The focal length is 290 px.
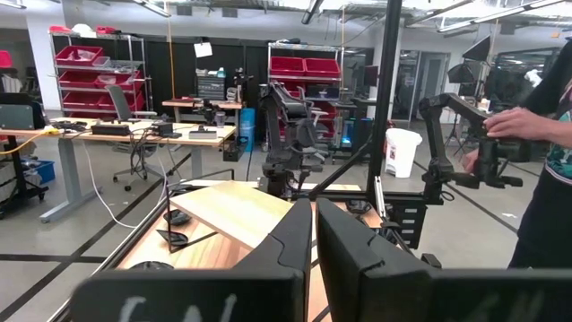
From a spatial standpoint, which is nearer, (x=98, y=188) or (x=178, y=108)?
(x=98, y=188)

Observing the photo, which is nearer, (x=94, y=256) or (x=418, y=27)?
(x=94, y=256)

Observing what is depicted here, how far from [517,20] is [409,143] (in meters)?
3.31

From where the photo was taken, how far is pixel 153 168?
3313 millimetres

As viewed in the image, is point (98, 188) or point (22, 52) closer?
point (98, 188)

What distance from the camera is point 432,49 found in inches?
195.32

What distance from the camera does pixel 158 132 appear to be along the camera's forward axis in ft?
7.14

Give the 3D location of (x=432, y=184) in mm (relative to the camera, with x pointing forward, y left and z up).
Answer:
(1082, -552, -88)

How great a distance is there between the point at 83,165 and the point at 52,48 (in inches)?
88.98

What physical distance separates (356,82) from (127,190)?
3.52 meters

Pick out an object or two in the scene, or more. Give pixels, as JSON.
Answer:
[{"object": "person", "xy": [559, 153]}]

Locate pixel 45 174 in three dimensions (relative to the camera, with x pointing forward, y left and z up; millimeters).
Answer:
(2973, 2477, -138)

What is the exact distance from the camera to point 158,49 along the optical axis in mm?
4491

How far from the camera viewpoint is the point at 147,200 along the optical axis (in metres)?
2.85

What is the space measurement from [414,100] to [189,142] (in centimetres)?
427.2

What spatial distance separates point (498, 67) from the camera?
4.73 metres

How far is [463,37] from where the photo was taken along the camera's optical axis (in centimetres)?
493.0

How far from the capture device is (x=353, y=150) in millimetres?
4313
